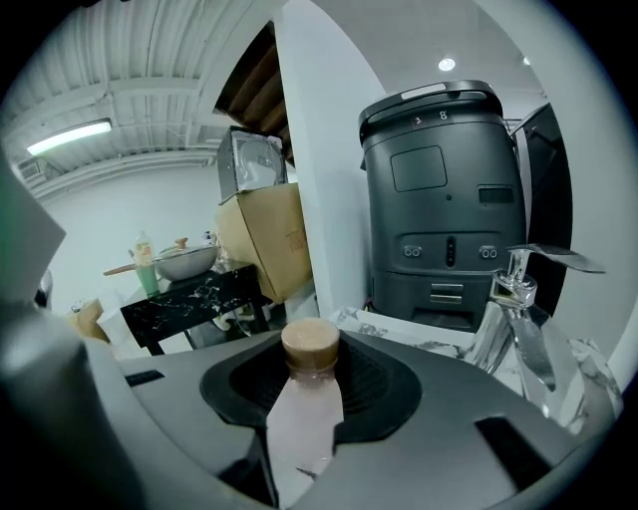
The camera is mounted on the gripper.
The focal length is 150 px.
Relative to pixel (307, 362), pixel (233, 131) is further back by 93.0 centimetres.
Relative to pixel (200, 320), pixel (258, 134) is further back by 74.5 centimetres.
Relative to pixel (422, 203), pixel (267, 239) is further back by 17.0 centimetres.
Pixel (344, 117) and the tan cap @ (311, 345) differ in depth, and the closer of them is the tan cap @ (311, 345).
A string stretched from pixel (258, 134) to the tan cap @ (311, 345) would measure 173.6 centimetres.
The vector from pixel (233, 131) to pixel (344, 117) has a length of 99.6 centimetres.
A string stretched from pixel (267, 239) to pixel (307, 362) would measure 52.6 centimetres.
